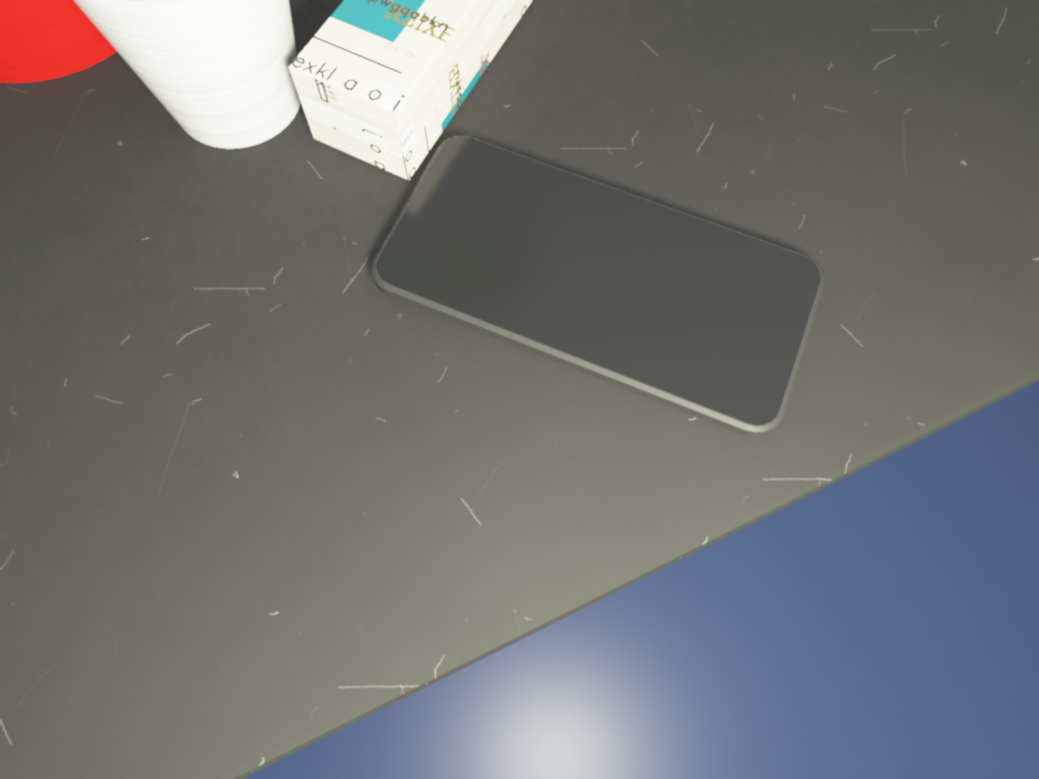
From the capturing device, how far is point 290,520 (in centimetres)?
25.6

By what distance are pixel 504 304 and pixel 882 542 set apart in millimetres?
898

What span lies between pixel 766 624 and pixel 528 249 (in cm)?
81.7

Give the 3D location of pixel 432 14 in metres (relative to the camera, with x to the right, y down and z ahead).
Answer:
(-0.033, -0.143, 0.288)

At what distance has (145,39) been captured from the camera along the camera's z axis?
25.0 centimetres

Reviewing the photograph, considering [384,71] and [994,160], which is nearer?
[384,71]

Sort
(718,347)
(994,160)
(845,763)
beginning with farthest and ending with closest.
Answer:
(845,763) → (994,160) → (718,347)

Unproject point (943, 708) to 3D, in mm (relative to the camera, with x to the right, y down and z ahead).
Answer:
(517, 389, 923)

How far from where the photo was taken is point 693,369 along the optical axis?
27.0 cm

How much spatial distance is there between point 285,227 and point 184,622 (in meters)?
0.151

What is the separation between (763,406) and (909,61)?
18.9 cm

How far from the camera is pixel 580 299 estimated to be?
11.01 inches

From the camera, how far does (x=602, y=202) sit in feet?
0.970

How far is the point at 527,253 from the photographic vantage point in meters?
0.287

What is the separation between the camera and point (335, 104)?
28.5 cm

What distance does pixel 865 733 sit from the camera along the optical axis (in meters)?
0.912

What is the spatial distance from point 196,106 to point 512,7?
0.454 ft

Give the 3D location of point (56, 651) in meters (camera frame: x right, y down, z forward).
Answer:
(-0.147, 0.083, 0.240)

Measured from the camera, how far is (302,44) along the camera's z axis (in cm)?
33.5

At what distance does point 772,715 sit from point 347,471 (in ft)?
2.743

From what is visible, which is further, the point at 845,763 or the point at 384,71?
the point at 845,763

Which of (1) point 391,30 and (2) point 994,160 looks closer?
(1) point 391,30

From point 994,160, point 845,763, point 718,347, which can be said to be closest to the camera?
point 718,347
